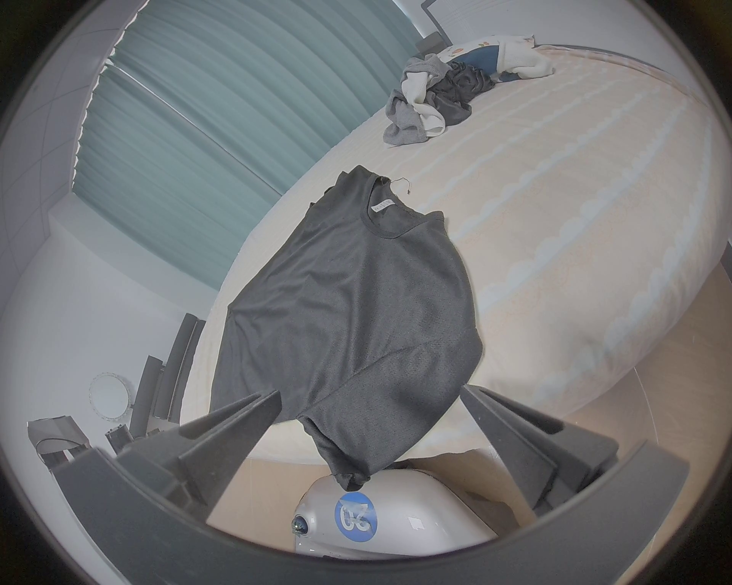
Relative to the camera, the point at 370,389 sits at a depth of 0.150 m.
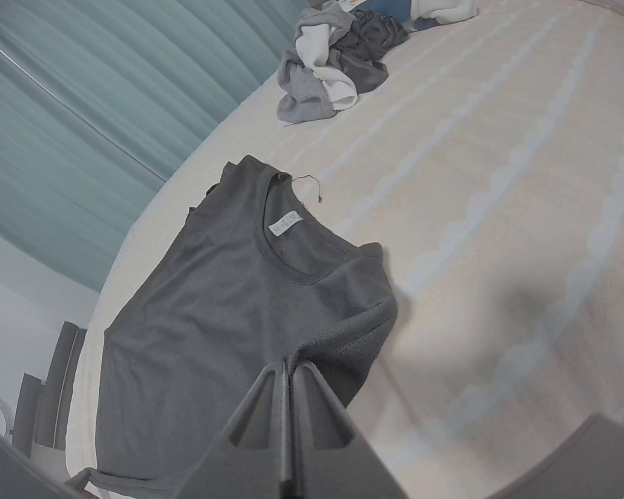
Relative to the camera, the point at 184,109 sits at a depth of 1.161 m.
